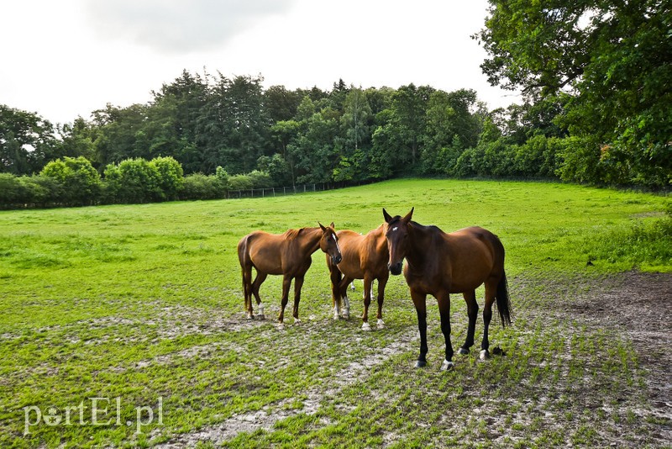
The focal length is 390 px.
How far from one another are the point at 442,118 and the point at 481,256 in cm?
6961

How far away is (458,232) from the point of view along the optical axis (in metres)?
6.54

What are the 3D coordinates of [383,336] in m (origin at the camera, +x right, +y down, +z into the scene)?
(0.87, 2.06, 7.22)

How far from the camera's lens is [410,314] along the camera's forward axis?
8.57 metres

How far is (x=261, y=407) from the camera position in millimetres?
4785

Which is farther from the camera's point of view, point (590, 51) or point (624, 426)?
point (590, 51)

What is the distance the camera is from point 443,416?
14.6 ft

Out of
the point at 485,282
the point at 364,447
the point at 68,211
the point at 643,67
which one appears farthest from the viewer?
the point at 68,211

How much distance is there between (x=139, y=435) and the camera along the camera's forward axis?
13.9ft

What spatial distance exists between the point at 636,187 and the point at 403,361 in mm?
40583

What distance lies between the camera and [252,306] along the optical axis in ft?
30.1

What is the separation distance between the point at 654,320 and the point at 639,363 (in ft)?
8.46

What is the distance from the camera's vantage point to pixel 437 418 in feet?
14.5

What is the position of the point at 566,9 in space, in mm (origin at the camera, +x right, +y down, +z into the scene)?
(6018, -5602, 10266)

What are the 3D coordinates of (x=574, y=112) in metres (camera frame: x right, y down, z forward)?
(7.44, -3.49, 12.25)

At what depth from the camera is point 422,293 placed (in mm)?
5758

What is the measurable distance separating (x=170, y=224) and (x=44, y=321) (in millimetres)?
21550

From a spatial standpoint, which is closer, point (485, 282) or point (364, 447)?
point (364, 447)

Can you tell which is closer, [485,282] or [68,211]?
[485,282]

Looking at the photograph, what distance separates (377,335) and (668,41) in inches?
339

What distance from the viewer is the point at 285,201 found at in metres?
49.4

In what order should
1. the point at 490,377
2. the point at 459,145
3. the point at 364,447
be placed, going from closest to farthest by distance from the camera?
the point at 364,447, the point at 490,377, the point at 459,145

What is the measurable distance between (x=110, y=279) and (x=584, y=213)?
27.9 m
